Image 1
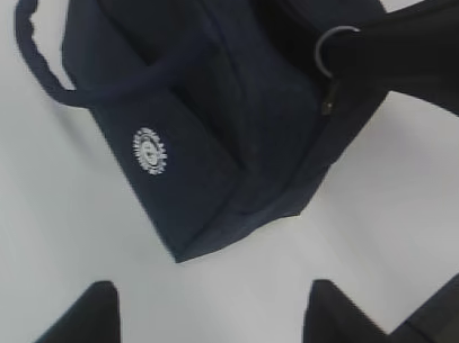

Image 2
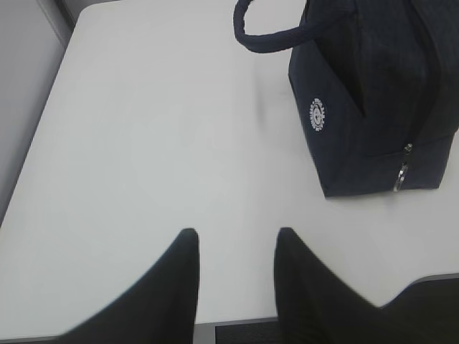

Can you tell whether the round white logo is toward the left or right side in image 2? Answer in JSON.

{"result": "right"}

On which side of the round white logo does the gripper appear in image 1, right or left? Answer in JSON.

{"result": "right"}

